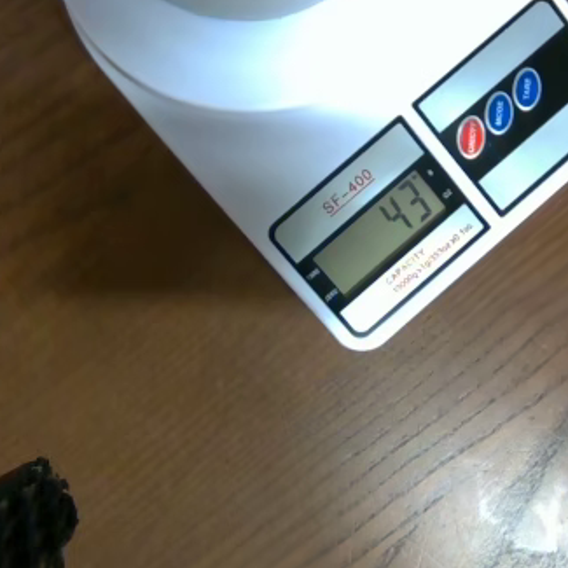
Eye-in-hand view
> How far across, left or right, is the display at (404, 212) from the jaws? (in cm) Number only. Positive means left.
-2.4
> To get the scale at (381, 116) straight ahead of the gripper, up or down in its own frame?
up
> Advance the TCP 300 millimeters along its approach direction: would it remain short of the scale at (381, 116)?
No.
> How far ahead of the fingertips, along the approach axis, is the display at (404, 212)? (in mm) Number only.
139
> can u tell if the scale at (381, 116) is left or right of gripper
right
